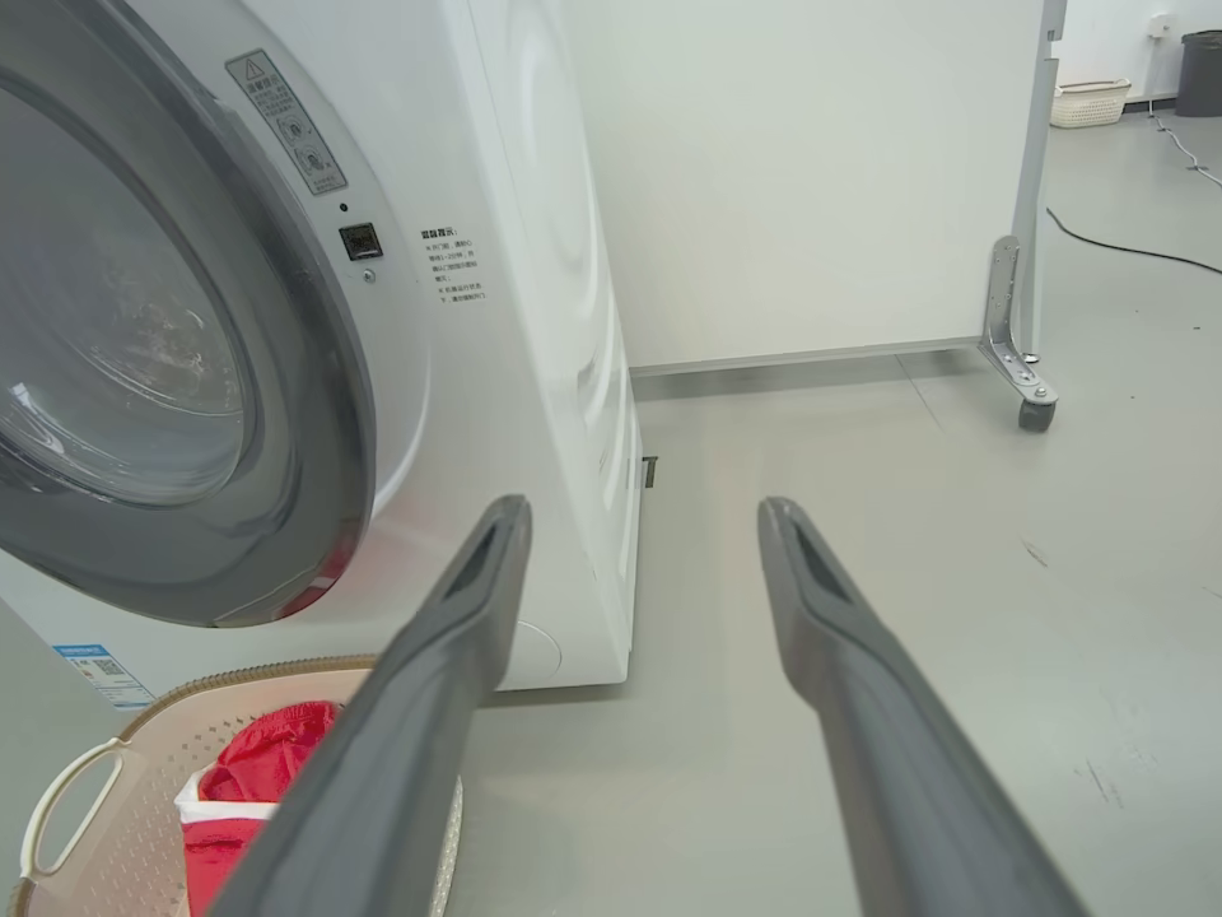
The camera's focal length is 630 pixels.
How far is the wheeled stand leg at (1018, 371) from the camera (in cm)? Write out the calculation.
Actual span ≈ 24.9 cm
Edge pixels: (991, 263), (1033, 431)
Apparent span = √((1033 − 991)² + (431 − 263)²) = 173 px
Distance = focal length × actual span / apparent span = 630 × 24.9 / 173 = 90.7 cm
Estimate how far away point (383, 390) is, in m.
0.439
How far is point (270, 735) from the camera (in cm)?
51.8
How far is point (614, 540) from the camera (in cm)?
60.3
